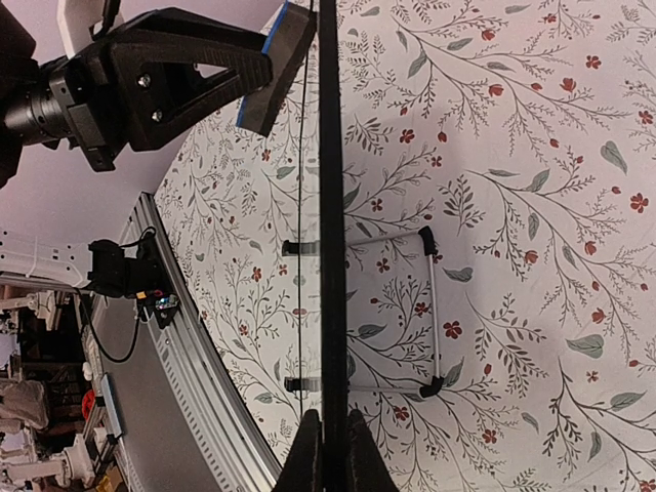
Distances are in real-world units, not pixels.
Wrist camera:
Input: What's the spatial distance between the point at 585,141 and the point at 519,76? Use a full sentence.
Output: Between the point at 585,141 and the point at 519,76, the distance is 9.4 cm.
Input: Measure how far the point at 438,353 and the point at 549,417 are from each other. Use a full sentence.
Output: A string stretched from the point at 438,353 to the point at 549,417 would measure 11.9 cm.
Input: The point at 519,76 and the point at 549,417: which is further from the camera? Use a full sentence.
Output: Of the pair the point at 519,76 and the point at 549,417, the one farther out is the point at 519,76.
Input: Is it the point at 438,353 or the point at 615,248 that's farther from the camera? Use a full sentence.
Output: For the point at 438,353 versus the point at 615,248, the deeper object is the point at 438,353.
